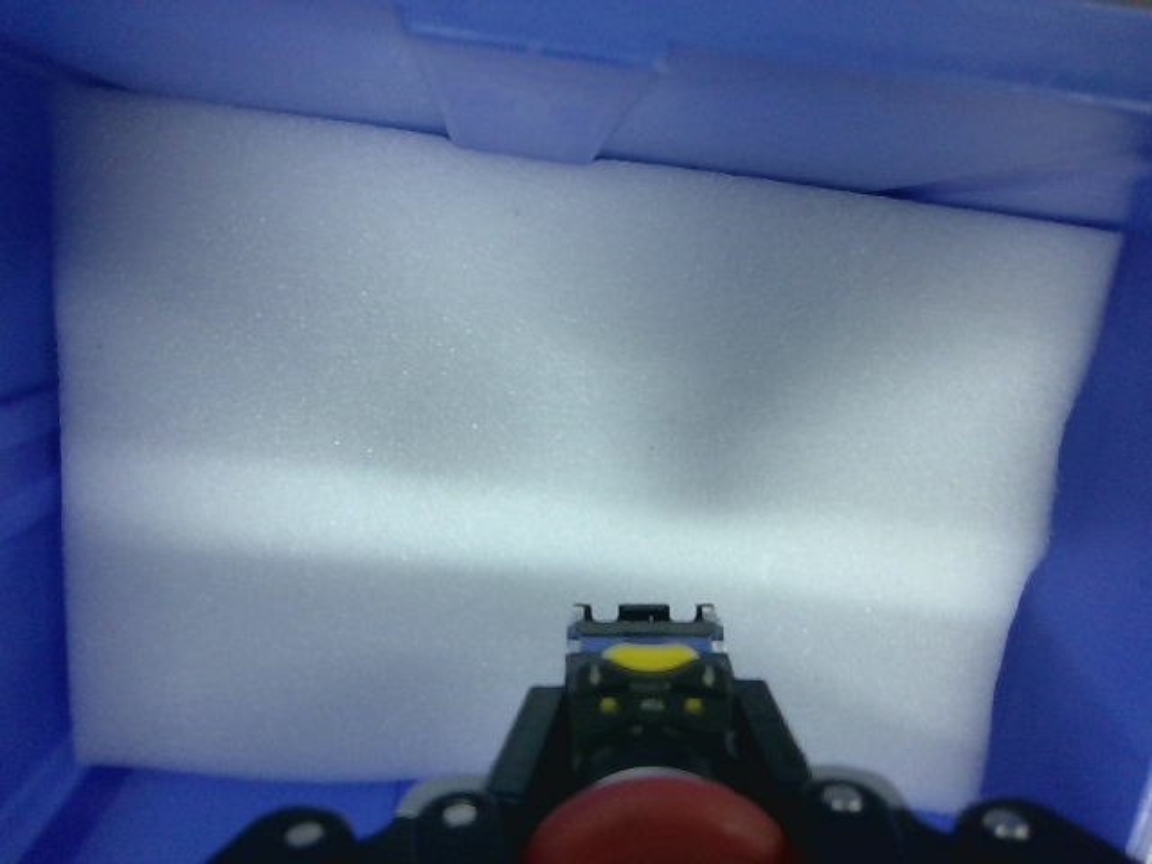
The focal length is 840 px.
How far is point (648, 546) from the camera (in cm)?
22.2
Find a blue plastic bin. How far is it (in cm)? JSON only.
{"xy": [1010, 107], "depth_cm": 10.4}
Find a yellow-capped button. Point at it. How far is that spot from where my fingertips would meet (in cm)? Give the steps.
Where the fingertips would meet: pixel (641, 733), depth ≈ 16.0 cm
Yellow-capped button: pixel (638, 657), depth ≈ 14.5 cm
Forward = object depth − fingertip depth = 14.5 − 16.0 = -1.5 cm
Right of the fingertips ≈ -0.2 cm
Down from the fingertips ≈ -1.9 cm
Total distance = √(forward² + right² + down²) = √((-1.5)² + (-0.2)² + (-1.9)²) = 2.4 cm
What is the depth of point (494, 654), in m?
0.225
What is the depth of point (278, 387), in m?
0.205
